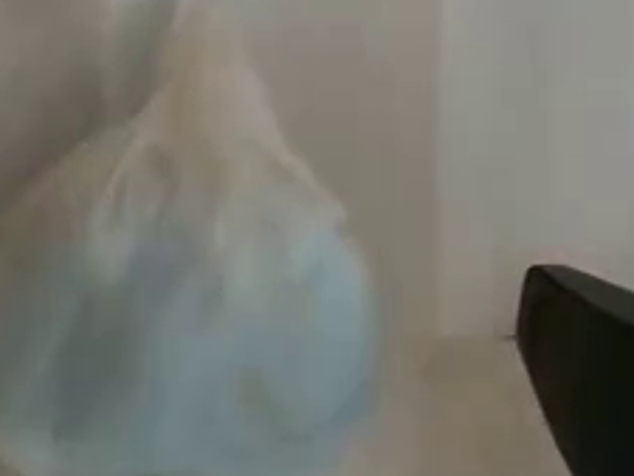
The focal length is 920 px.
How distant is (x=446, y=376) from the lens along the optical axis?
134mm

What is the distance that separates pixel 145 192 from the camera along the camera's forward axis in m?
0.087

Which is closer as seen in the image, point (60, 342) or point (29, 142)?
point (60, 342)

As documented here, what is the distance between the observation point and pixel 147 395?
8.3 cm

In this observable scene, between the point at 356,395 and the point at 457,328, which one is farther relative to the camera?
the point at 457,328

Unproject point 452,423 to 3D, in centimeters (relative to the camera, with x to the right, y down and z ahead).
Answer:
(1.8, 2.5, 13.4)

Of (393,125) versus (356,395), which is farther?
(393,125)

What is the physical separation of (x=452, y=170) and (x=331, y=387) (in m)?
0.052

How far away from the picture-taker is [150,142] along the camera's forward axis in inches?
3.59

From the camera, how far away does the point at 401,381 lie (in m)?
0.132

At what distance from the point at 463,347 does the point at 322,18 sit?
49mm

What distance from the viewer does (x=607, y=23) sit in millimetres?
136

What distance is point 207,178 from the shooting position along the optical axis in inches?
3.50

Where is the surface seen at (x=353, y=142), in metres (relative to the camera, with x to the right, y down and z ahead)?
(0.005, -0.013, 0.130)

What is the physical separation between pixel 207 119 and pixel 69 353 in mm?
28

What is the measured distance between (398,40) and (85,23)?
4.3cm

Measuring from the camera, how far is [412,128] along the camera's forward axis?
131 millimetres

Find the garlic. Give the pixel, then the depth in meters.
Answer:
[167,314], 0.082 meters
